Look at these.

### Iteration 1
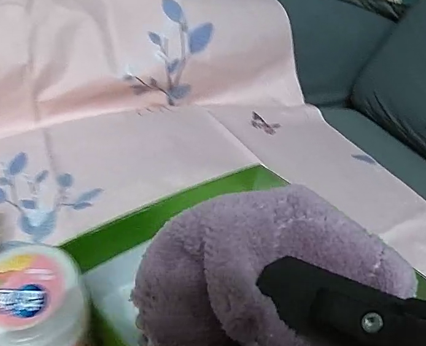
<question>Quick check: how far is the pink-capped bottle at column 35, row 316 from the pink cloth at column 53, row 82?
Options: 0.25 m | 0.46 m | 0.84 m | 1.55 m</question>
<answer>0.46 m</answer>
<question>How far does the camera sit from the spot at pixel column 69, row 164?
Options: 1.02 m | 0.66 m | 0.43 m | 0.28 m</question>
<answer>0.43 m</answer>
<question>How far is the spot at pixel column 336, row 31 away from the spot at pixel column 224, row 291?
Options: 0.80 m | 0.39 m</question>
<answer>0.80 m</answer>
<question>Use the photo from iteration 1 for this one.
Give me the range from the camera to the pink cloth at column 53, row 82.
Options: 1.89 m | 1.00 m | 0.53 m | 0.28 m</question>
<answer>0.53 m</answer>

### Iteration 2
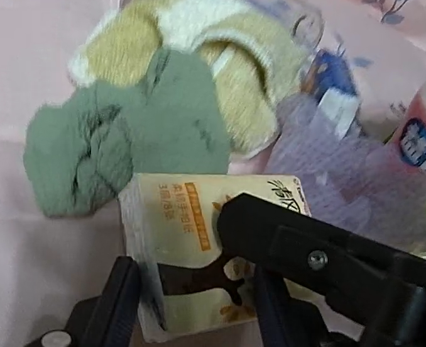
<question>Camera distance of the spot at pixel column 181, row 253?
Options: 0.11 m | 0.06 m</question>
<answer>0.11 m</answer>
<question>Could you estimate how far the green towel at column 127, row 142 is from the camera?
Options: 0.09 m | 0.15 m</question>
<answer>0.15 m</answer>
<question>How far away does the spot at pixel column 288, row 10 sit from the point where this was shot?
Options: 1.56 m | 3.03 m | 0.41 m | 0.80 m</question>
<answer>0.41 m</answer>
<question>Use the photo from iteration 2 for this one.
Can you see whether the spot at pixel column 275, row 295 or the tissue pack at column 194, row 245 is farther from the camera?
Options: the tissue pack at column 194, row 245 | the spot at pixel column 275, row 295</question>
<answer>the tissue pack at column 194, row 245</answer>

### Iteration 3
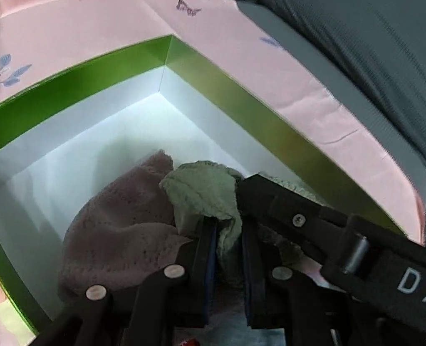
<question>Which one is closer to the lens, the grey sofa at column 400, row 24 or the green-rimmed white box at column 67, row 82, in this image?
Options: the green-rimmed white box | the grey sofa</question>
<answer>the green-rimmed white box</answer>
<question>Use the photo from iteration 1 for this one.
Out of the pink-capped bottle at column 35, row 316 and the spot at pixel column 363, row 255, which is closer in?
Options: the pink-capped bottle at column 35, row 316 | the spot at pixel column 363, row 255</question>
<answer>the spot at pixel column 363, row 255</answer>
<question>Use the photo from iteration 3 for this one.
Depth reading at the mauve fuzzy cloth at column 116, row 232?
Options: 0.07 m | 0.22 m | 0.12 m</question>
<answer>0.12 m</answer>
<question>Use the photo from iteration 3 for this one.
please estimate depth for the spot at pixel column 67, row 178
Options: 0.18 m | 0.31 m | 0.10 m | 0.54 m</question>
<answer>0.18 m</answer>
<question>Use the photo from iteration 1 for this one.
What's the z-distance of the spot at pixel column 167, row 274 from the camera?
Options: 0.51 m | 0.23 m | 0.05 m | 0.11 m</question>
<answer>0.11 m</answer>
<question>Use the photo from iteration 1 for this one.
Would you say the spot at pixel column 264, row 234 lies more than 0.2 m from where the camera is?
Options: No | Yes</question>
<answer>No</answer>
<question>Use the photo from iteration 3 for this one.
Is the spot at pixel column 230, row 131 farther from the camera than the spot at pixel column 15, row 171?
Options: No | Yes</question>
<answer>Yes</answer>
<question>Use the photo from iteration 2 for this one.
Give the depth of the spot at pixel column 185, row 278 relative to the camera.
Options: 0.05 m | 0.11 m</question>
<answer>0.11 m</answer>
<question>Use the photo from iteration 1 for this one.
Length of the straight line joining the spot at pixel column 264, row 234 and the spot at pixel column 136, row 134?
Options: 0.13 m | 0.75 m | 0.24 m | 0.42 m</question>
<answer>0.42 m</answer>
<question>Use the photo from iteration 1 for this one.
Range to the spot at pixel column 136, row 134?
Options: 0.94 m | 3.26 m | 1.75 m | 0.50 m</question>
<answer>0.50 m</answer>
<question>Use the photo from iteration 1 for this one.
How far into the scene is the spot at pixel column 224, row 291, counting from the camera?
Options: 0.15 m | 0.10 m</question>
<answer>0.10 m</answer>
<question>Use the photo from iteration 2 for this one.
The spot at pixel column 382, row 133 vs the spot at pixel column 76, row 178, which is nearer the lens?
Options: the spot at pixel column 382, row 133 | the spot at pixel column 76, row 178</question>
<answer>the spot at pixel column 76, row 178</answer>
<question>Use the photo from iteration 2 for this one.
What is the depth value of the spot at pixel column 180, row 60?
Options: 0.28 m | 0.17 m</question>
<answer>0.17 m</answer>
